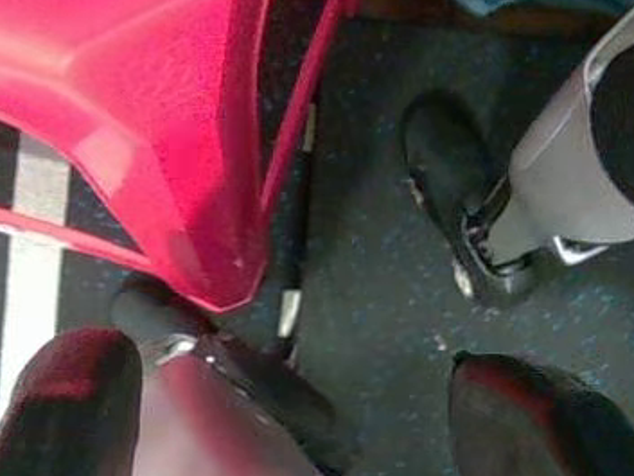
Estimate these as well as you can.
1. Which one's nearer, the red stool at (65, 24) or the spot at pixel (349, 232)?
the red stool at (65, 24)
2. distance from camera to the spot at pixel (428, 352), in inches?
roughly 27.5 inches
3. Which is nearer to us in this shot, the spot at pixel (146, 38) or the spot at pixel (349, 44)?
the spot at pixel (146, 38)
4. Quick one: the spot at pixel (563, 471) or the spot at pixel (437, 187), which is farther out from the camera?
the spot at pixel (437, 187)
